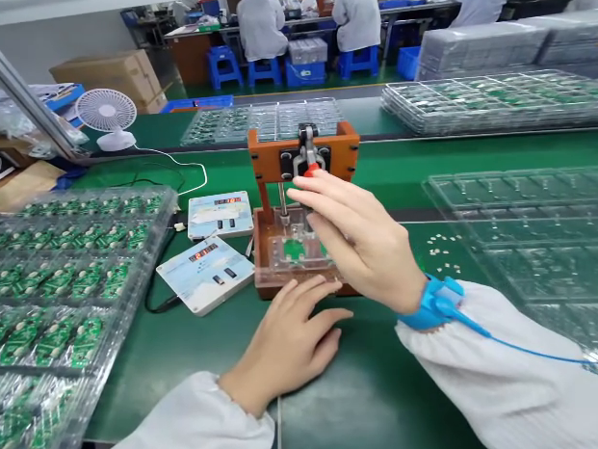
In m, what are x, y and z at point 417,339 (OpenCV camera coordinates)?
(0.090, 0.116, 0.290)

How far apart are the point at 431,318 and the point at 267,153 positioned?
0.794ft

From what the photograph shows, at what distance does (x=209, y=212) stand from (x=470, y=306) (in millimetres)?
419

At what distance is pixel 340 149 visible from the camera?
33.6 centimetres

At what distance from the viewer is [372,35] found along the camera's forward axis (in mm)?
2781

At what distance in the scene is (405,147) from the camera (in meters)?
0.947

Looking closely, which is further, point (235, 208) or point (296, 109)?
point (296, 109)

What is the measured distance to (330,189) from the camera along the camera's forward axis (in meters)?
0.239

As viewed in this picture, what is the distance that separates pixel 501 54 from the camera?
1807 mm

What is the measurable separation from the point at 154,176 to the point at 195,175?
0.105m

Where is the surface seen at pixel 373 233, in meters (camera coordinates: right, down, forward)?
(0.051, 0.007, 0.234)

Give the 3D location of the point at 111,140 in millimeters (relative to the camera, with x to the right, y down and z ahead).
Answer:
(-580, -338, 812)

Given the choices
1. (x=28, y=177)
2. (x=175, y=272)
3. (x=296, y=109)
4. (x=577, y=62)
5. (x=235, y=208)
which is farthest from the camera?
(x=577, y=62)

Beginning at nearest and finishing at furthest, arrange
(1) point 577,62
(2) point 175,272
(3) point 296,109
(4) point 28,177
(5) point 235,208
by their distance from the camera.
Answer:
(2) point 175,272 → (5) point 235,208 → (4) point 28,177 → (3) point 296,109 → (1) point 577,62

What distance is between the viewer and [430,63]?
74.07 inches

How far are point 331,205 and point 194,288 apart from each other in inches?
12.33

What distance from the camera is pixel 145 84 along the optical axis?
69.76 inches

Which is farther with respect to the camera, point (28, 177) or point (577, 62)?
point (577, 62)

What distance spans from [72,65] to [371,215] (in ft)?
7.739

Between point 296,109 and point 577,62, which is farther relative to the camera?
point 577,62

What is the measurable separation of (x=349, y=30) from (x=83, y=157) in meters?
3.326

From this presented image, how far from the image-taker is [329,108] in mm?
964

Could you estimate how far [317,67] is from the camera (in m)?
3.181
